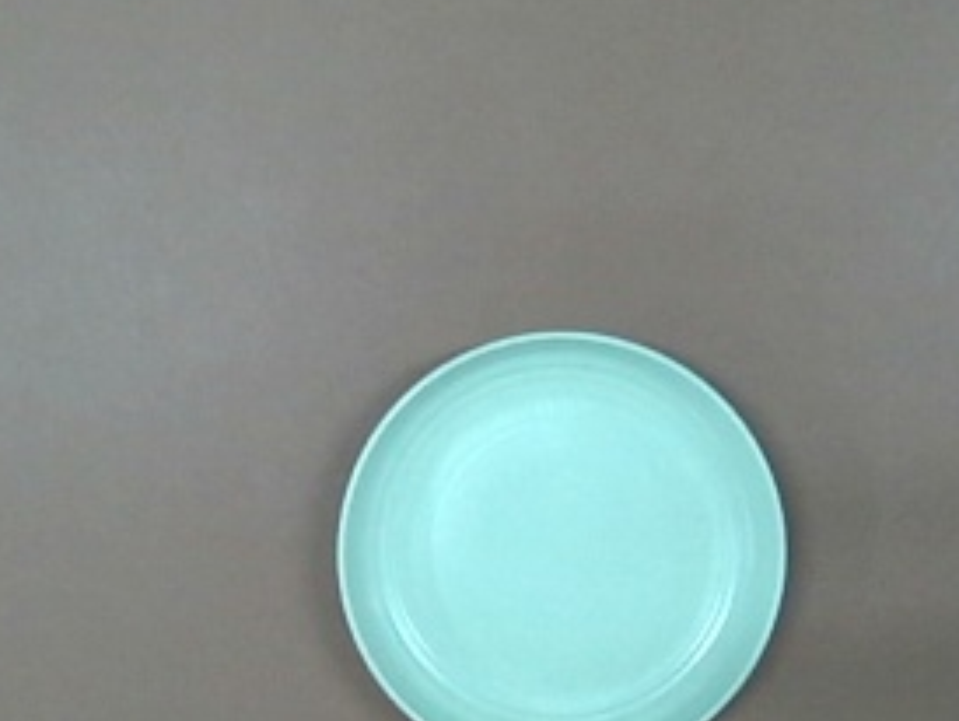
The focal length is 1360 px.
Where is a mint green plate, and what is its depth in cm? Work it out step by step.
Location: (561, 516)
Opposite edges: (405, 396), (716, 708)
Size in pixels = √((716 - 405)² + (708 - 396)²) = 441 px
Physical size ≈ 19.8 cm
Depth = focal length · physical size / size in pixels = 1360 · 19.8 / 441 = 61.1 cm
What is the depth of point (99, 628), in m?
0.639
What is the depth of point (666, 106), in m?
0.615
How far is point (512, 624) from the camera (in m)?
0.629
